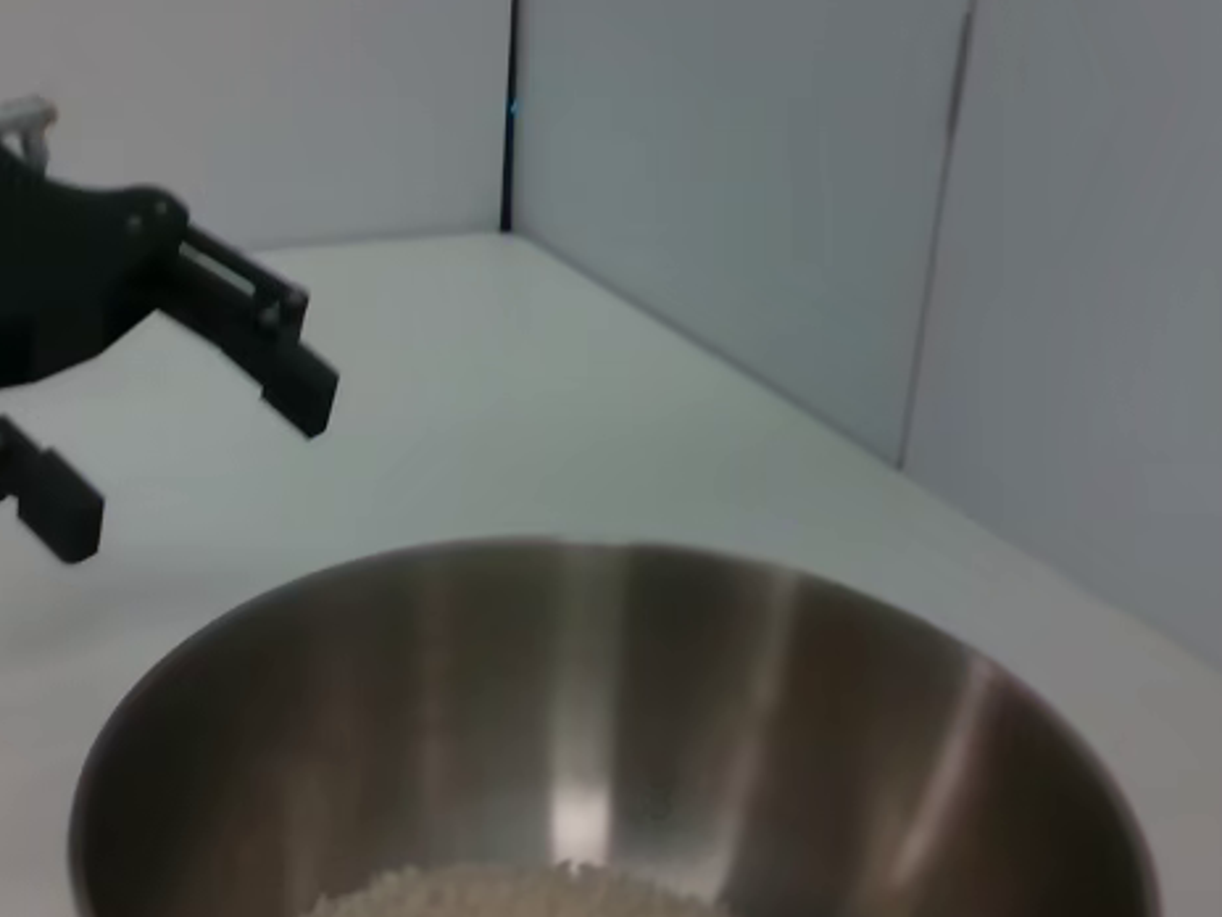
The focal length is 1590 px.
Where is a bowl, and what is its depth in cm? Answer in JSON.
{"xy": [891, 791], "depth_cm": 39.5}
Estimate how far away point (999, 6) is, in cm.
61.2
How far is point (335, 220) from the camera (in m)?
0.95
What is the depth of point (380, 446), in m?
0.69
